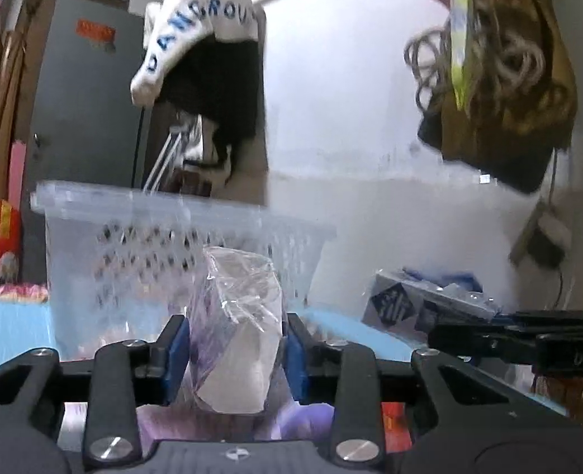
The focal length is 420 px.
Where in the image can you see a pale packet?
[236, 337]

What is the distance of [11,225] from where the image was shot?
2.134m

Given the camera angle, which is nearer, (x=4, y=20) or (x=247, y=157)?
(x=247, y=157)

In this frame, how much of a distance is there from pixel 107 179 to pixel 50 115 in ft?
1.960

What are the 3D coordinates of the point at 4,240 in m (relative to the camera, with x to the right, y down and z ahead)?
(-1.724, 0.030, 2.089)

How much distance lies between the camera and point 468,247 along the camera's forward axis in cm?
85.5

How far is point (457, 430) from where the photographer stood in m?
0.066

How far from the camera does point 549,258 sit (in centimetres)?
67.9

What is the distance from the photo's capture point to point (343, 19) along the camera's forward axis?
46.48 inches

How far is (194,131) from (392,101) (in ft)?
2.919

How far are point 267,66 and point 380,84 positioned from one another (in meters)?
0.592

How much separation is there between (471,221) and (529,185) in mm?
213

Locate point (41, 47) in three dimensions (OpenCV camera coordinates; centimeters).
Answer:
(-159.8, -125.9, 216.5)

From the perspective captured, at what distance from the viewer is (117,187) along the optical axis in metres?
2.685

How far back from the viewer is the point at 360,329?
1.774ft

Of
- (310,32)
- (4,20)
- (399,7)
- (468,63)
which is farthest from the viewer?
(4,20)

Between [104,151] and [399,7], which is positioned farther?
[104,151]

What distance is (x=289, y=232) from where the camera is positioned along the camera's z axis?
0.374m
